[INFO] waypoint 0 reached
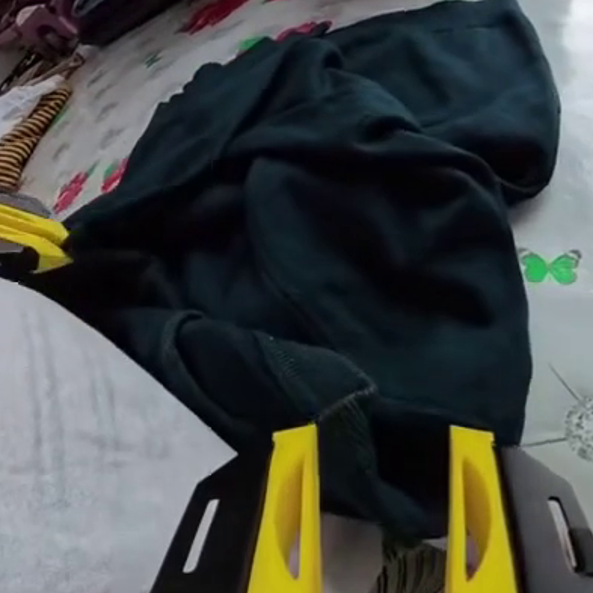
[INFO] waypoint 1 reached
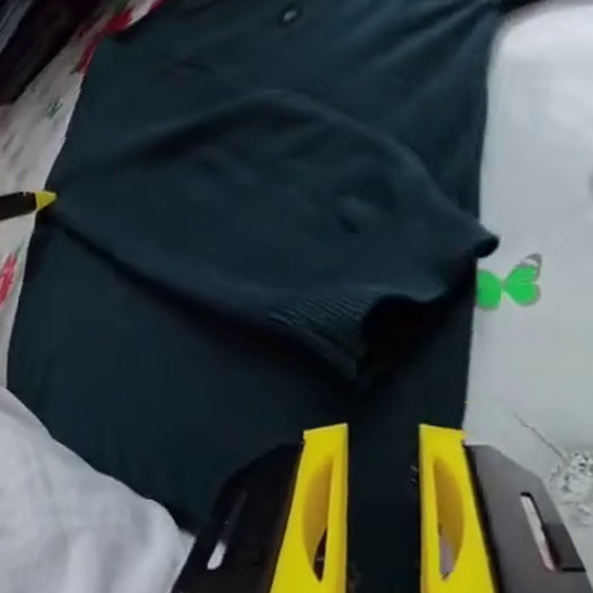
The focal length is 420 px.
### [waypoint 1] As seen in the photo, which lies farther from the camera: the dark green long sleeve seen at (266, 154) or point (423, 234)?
the dark green long sleeve seen at (266, 154)

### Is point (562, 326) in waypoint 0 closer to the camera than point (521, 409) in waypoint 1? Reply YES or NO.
NO

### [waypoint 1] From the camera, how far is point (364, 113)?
258 mm

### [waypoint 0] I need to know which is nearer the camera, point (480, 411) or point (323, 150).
point (480, 411)

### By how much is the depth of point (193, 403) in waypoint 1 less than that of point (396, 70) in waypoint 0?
113 mm

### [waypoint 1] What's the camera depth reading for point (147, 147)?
380 mm

